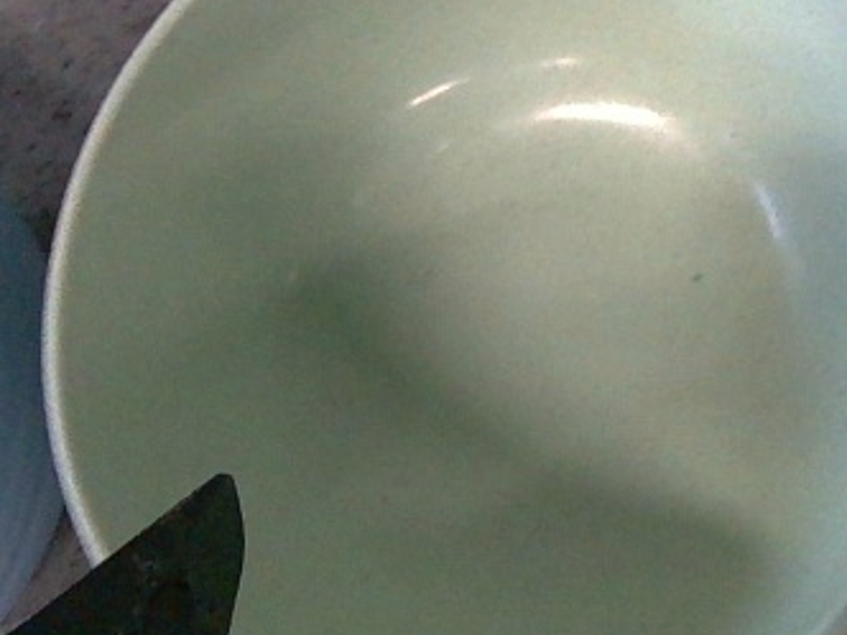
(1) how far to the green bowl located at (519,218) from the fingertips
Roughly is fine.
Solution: 9 cm.
